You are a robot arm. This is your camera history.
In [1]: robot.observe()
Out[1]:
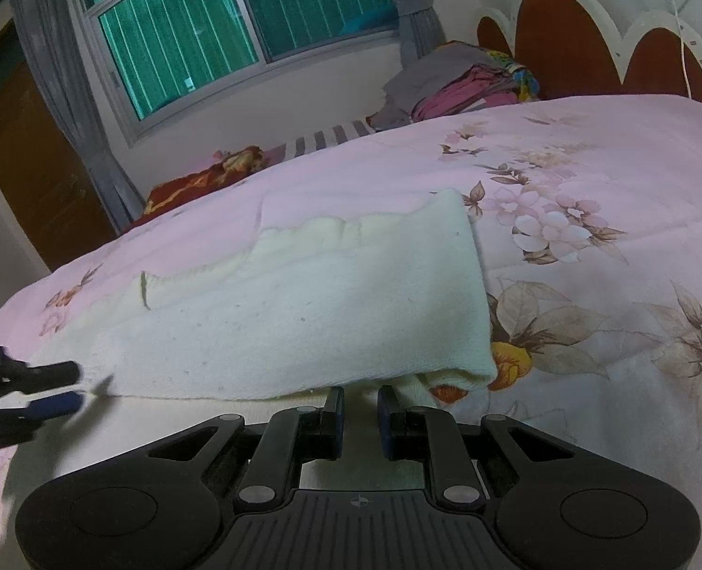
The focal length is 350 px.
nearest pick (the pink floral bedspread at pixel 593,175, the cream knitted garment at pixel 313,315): The cream knitted garment.
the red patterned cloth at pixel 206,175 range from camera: 128.4 cm.
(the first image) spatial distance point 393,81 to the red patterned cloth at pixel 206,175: 91.9 cm.
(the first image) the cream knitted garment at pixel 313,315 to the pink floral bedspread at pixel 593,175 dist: 26.6 cm.
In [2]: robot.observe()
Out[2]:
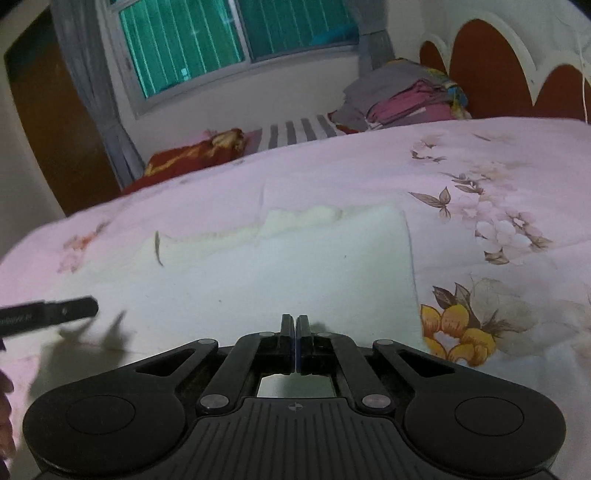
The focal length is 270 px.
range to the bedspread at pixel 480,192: 24.0 cm.
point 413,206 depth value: 24.7 cm.
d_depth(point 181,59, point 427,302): 119.3 cm.
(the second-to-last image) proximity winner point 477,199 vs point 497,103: Point 477,199.
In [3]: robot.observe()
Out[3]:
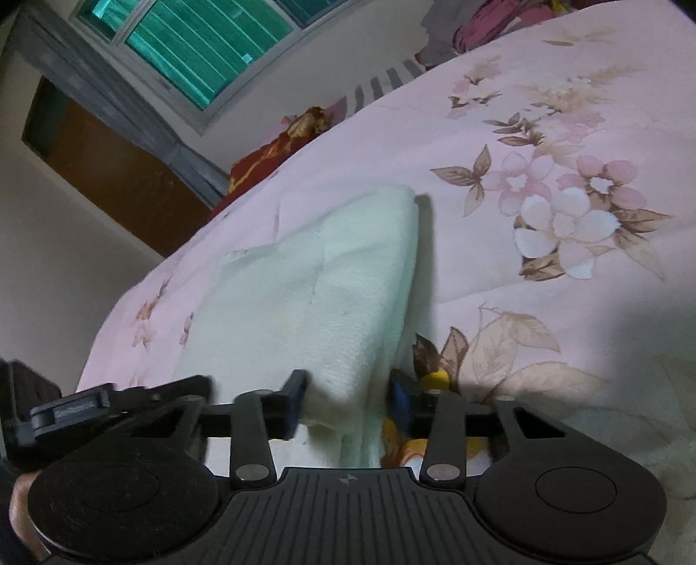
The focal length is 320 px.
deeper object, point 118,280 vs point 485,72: Point 118,280.
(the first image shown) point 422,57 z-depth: 142.7 cm.
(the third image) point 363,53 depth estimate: 129.7 cm.
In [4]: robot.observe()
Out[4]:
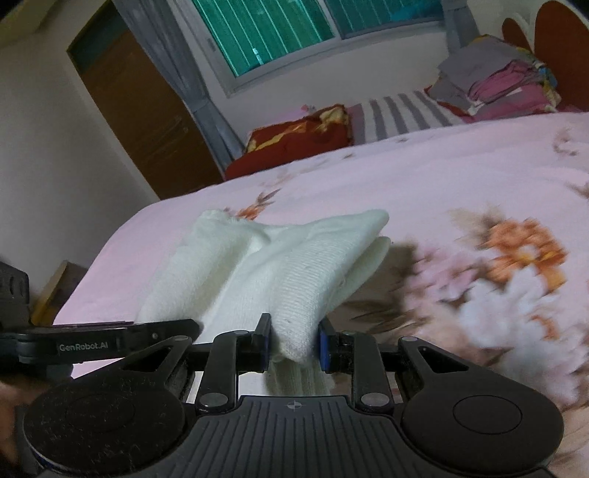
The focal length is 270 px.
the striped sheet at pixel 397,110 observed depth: 123.5 cm.
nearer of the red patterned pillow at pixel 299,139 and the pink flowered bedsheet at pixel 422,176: The pink flowered bedsheet.
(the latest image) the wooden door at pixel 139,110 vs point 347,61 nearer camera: Point 347,61.
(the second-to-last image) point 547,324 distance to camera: 11.5 cm.
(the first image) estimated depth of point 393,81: 138.7 cm.
